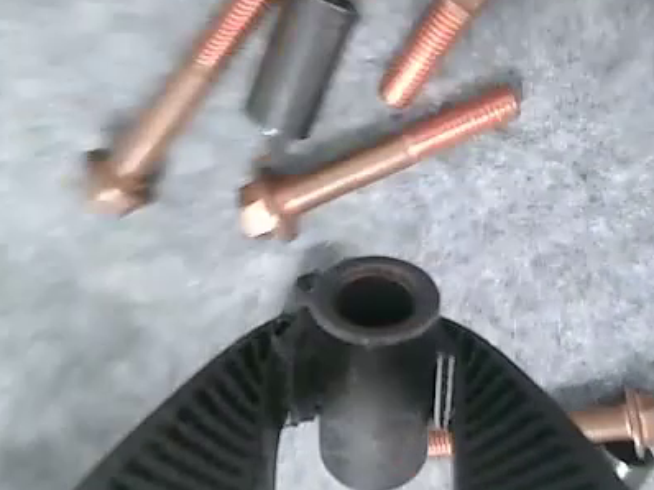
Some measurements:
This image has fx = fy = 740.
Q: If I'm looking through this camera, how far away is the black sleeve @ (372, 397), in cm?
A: The black sleeve @ (372, 397) sits about 11.3cm away.
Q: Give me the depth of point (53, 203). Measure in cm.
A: Roughly 21.7cm.
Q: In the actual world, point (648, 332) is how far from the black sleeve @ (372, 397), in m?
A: About 0.124m, straight-line.
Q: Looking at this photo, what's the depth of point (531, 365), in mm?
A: It's roughly 214mm from the lens.
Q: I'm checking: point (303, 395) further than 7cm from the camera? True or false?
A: True
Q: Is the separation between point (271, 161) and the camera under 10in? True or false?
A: True
